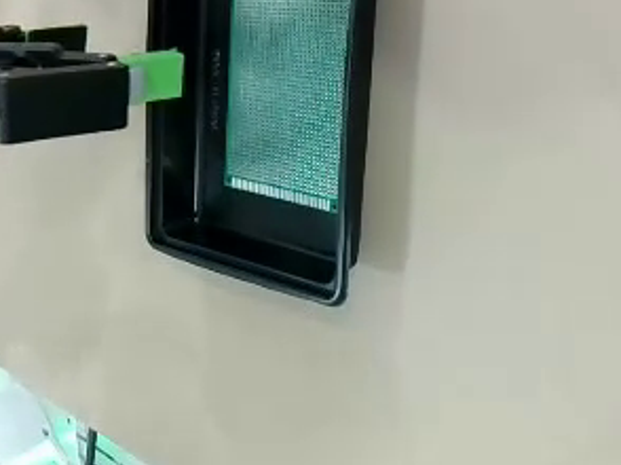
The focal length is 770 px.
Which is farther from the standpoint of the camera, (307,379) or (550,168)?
(307,379)

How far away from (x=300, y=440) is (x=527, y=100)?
0.765 feet

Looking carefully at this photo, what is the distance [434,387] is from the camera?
0.357m

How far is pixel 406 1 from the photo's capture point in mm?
329

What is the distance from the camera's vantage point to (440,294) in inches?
13.60

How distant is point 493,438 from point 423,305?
7.1 centimetres

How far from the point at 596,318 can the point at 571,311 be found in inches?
0.46

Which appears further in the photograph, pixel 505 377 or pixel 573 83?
pixel 505 377

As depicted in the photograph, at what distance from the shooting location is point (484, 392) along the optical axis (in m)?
0.339

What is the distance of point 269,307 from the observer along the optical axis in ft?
1.376

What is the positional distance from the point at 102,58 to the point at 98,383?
0.317 metres

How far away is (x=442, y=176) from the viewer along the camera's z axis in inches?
13.14

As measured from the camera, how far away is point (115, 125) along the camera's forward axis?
0.312m

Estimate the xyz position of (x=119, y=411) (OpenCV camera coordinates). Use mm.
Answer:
(-144, 132, 543)

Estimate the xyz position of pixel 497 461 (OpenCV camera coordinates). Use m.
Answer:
(0.089, 0.107, 0.340)

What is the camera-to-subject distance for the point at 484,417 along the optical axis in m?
0.340

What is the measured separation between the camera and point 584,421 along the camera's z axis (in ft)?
1.008

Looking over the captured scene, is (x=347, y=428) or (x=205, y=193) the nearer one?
(x=347, y=428)

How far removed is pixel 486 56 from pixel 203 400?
0.283 metres

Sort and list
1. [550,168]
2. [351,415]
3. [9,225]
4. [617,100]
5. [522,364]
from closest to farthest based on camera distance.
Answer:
[617,100] → [550,168] → [522,364] → [351,415] → [9,225]

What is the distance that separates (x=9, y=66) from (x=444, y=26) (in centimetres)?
18.6

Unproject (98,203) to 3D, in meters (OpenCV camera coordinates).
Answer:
(-0.146, -0.021, 0.508)

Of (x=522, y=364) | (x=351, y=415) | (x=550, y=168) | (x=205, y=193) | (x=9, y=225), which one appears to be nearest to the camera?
(x=550, y=168)
